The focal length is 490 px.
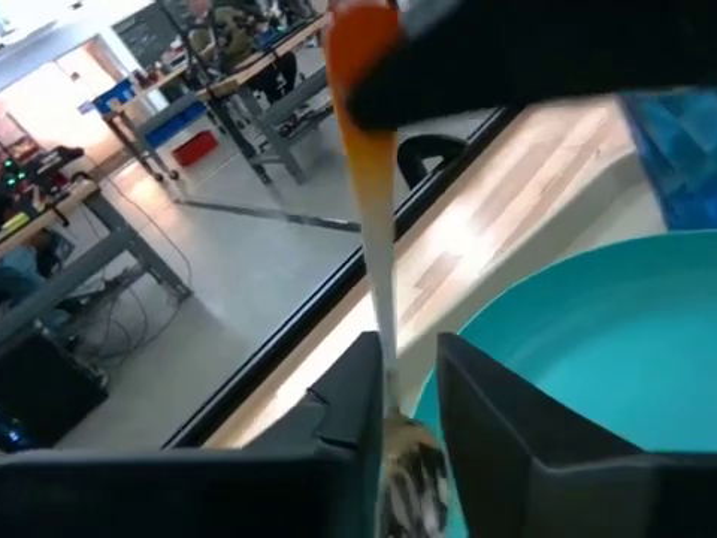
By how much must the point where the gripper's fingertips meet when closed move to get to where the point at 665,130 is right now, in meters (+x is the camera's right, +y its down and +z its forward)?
(0.166, -0.101, 0.167)

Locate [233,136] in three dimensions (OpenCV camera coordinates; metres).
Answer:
(-0.916, -0.974, 3.599)

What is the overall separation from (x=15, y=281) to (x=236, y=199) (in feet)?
5.22

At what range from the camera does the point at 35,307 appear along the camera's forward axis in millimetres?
2690

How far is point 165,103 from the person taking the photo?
4711 mm

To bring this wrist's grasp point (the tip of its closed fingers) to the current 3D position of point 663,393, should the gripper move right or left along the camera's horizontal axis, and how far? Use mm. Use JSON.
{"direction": "right", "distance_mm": 144}

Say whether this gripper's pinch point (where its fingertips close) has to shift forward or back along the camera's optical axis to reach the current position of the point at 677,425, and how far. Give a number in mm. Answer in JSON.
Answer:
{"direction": "forward", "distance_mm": 121}

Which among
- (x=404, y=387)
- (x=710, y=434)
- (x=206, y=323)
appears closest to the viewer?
(x=710, y=434)

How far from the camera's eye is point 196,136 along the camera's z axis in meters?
4.78

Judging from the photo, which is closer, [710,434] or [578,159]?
[710,434]

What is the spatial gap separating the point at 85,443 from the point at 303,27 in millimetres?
2906

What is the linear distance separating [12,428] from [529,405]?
10.131 ft

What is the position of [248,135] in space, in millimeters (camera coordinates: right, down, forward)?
(-817, -998, 3645)

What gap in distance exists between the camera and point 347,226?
107.40 inches

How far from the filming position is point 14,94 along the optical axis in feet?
13.70

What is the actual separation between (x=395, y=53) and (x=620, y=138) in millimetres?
448

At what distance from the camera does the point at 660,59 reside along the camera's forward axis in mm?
76

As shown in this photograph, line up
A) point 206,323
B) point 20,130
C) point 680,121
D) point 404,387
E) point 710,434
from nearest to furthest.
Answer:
point 710,434
point 680,121
point 404,387
point 206,323
point 20,130

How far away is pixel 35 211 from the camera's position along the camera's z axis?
9.326ft

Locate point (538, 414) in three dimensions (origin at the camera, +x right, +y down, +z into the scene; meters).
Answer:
(0.026, 0.021, 0.067)

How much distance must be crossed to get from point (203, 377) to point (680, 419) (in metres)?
2.30

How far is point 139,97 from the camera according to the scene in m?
4.60

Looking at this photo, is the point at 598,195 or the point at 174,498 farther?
the point at 598,195

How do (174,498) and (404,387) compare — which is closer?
(174,498)

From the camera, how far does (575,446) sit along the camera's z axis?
0.06 m

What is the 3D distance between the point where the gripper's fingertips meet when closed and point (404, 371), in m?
0.26

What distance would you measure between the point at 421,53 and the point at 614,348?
236 mm
